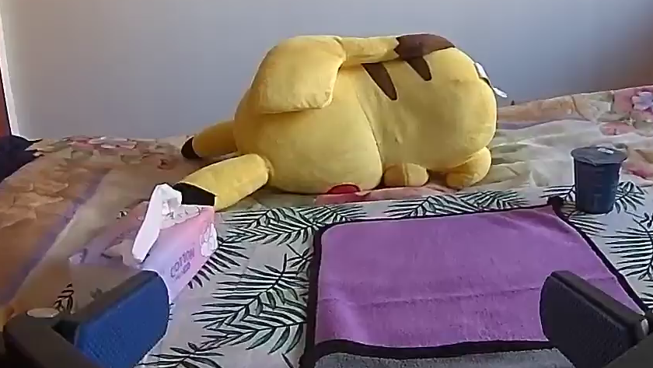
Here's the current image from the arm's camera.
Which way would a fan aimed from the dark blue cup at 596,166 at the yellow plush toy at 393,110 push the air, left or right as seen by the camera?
left

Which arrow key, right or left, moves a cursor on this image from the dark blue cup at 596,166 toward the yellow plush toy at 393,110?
left

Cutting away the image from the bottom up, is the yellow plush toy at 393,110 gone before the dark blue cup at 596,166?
no

